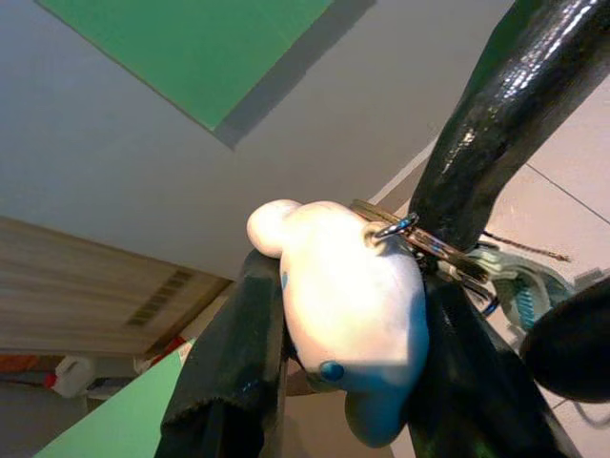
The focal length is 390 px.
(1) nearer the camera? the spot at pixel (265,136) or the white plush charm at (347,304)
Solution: white plush charm at (347,304)
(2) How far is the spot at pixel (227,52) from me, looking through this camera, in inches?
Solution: 20.5
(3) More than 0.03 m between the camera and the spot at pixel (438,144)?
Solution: yep
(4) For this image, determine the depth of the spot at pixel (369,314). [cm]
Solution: 6.2
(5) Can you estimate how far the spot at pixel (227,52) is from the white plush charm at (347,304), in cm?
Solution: 53.8
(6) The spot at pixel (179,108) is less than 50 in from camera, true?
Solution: yep
